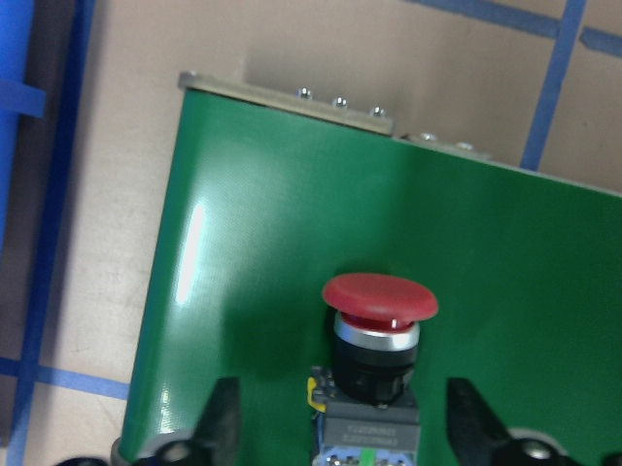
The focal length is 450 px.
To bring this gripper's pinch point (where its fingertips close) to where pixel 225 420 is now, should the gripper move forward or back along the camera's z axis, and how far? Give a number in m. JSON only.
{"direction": "back", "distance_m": 0.034}

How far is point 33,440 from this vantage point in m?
0.278

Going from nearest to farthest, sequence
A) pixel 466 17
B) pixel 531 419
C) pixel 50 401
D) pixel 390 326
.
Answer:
1. pixel 390 326
2. pixel 531 419
3. pixel 466 17
4. pixel 50 401

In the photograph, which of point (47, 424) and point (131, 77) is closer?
point (131, 77)

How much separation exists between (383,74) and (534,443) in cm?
20.9

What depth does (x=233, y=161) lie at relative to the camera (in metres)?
0.185

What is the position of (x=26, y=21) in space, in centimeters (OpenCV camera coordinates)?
(-14.2, -10.5, 22.1)

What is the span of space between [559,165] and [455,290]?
13.0 cm

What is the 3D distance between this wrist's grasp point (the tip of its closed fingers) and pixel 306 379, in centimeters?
3.9

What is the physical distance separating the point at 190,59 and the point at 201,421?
20.6 cm

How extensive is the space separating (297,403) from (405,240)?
8.5 centimetres

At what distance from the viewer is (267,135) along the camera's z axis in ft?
0.605

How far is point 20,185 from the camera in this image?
26.0cm

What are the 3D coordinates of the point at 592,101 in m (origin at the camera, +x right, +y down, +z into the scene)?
(0.162, -0.078, 0.262)

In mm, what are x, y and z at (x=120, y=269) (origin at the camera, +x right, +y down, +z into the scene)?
(-115, 21, 269)

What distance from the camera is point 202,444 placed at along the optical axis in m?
0.112

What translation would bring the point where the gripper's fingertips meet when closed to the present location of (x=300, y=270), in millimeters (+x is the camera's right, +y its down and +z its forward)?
(-18, -43, 29)

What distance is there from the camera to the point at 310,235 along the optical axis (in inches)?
7.39

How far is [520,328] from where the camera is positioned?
7.62 inches

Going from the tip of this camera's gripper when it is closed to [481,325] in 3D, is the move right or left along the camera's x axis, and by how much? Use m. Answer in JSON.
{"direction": "right", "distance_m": 0.060}

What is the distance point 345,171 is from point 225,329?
0.084 m

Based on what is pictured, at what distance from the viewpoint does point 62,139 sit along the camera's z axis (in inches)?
10.20

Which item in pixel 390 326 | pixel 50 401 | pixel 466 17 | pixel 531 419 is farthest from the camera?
pixel 50 401

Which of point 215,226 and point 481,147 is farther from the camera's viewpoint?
point 481,147

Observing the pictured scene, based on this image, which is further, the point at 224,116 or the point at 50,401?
the point at 50,401

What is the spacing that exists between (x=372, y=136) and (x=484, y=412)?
4.34 inches

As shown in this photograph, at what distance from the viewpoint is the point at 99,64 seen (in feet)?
0.841
